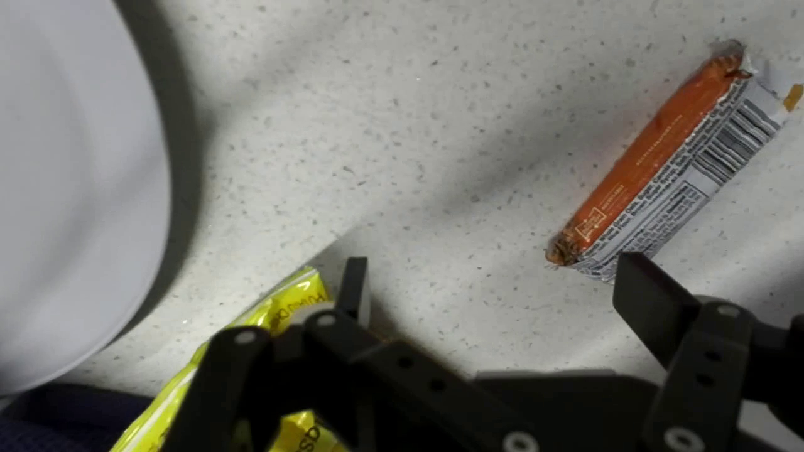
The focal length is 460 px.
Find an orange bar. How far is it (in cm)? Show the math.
Position in the image: (662, 172)
Edge pixels: (638, 135), (707, 202)
Apparent size = √((707 - 638)² + (202 - 135)²) = 96 px
Actual size ≈ 4.2 cm
Distance = focal length · actual size / apparent size = 460 · 4.2 / 96 = 20.1 cm
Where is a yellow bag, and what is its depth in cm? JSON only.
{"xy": [276, 307], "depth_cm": 20.3}
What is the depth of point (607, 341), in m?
0.28
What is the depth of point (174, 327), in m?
0.23
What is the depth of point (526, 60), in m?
0.19
